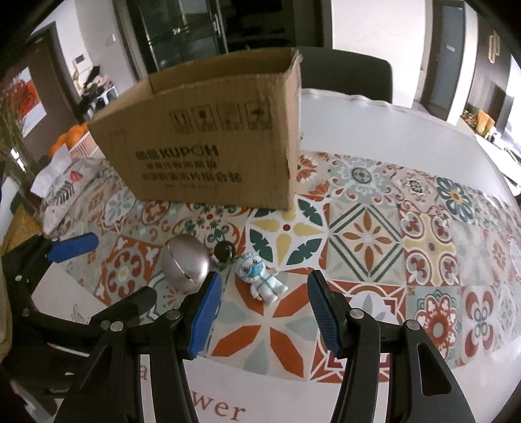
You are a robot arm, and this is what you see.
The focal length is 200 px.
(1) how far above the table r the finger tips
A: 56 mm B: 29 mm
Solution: A
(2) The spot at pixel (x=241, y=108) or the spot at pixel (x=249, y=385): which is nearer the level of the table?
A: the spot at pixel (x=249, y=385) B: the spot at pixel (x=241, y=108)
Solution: A
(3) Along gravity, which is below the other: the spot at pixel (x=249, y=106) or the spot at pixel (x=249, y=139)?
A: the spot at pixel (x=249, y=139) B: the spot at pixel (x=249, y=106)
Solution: A
